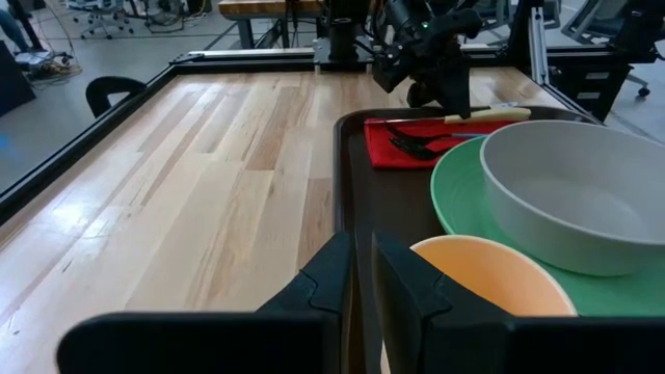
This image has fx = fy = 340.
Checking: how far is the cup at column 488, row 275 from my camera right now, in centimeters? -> Depth: 19.2 cm.
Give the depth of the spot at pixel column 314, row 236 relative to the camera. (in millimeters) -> Estimated at 329 mm.
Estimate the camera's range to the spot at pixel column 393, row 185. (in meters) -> Maybe 0.388 m.
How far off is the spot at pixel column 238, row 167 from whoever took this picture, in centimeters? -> Depth: 43.4 cm.
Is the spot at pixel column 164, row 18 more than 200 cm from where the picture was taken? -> Yes
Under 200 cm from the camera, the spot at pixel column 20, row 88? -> No
